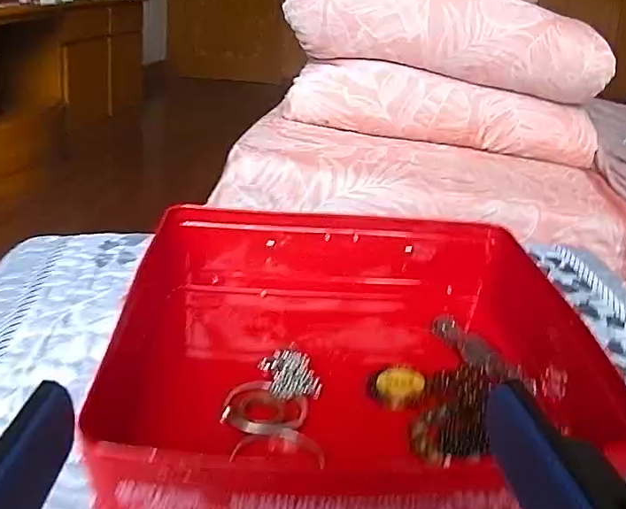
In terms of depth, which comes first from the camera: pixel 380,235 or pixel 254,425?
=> Pixel 254,425 is closer to the camera.
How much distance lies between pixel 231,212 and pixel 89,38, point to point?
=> Estimated: 226.9 cm.
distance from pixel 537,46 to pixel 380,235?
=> Roughly 72.6 cm in a straight line.
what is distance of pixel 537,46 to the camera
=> Around 89.5 cm.
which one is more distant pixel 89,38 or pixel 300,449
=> It would be pixel 89,38.
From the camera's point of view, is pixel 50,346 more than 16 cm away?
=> yes
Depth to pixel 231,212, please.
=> I'd say 37.6 cm.
